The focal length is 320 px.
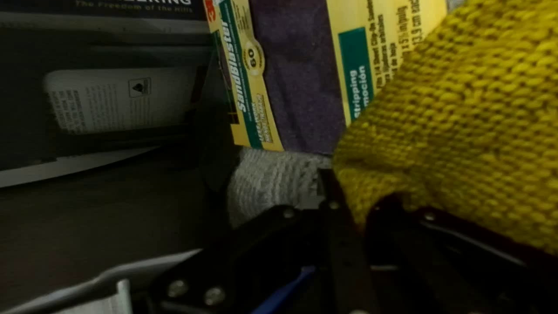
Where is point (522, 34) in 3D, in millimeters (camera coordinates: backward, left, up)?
(-103, -78, 39)

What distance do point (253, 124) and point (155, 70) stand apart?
0.363 ft

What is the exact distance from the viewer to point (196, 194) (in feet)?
1.273

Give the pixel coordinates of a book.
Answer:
(130,6)

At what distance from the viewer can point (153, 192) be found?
0.370m

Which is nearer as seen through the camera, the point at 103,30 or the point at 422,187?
the point at 422,187

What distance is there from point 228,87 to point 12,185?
0.255 metres

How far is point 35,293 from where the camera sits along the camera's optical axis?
29.0 centimetres

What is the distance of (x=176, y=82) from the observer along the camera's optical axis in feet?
0.966

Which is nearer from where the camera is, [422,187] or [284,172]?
[422,187]

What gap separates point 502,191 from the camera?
0.109m

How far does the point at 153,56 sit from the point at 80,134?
10.8 cm

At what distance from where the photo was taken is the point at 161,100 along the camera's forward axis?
0.306 m

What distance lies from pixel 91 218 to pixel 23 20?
0.203 metres

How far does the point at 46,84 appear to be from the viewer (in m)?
0.237

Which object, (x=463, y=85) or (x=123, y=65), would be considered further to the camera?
(x=123, y=65)

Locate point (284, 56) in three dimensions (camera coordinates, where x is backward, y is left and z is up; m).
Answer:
(-0.184, -0.003, 0.058)

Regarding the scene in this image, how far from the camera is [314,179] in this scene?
17.0 centimetres

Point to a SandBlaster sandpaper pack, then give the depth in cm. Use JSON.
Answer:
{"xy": [301, 78], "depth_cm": 17.9}
